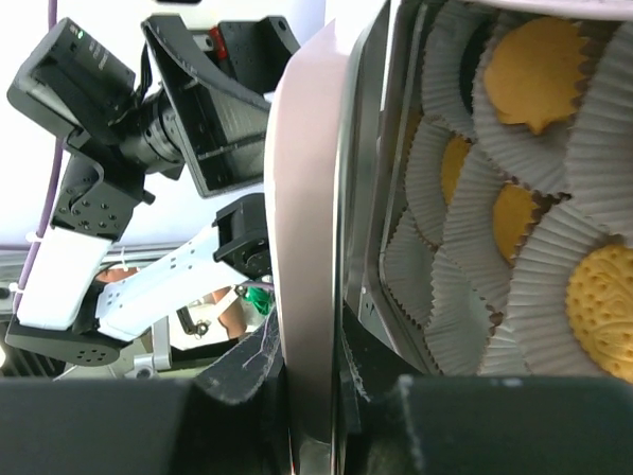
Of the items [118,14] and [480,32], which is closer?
[480,32]

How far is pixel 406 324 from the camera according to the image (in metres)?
0.265

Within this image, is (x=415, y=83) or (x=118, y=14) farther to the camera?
(x=118, y=14)

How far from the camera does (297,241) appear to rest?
0.237ft

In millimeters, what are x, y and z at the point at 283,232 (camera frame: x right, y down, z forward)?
(-6, -1, 72)

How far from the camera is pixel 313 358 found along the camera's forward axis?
8.2 cm

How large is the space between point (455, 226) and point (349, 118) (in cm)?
16.0

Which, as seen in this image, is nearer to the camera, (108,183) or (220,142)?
(220,142)

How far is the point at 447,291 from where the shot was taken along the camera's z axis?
0.759ft

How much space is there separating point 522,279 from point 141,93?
278 millimetres

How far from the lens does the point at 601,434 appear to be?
31mm

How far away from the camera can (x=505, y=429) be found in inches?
1.22

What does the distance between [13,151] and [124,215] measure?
431 millimetres

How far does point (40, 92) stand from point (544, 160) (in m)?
0.306

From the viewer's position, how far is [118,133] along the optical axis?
31.1cm

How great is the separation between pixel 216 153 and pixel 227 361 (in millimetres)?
173

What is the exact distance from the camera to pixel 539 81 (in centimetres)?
16.2

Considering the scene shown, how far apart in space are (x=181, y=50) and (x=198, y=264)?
0.265 m

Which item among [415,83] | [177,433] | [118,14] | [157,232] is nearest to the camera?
[177,433]

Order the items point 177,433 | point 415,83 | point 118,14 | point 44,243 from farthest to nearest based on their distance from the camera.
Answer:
point 118,14
point 44,243
point 415,83
point 177,433

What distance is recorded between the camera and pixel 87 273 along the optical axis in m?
0.408

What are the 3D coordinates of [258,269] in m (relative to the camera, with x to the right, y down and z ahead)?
(-0.062, 0.034, 0.441)

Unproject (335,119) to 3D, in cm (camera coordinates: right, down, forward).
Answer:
(0.3, -1.9, 6.8)
